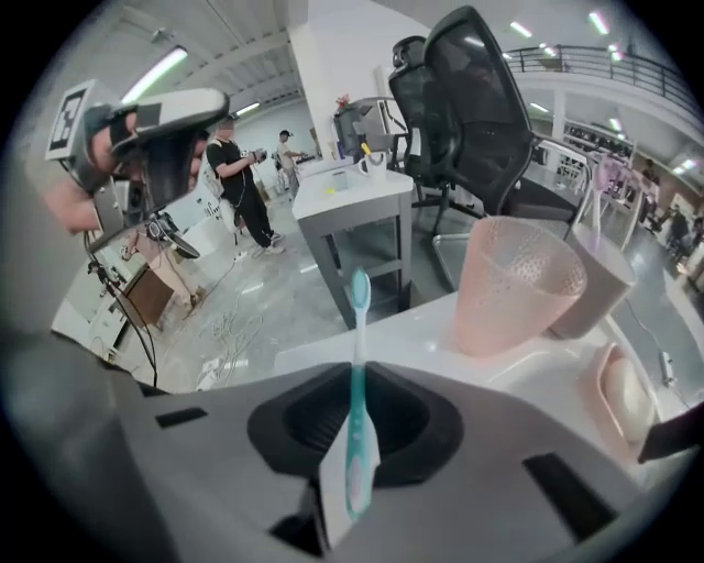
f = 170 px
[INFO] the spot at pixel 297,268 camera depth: 65.1 inches
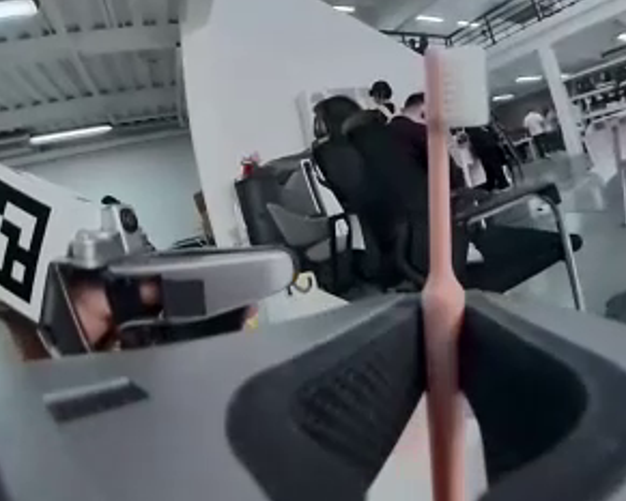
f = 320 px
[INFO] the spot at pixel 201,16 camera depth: 90.0 inches
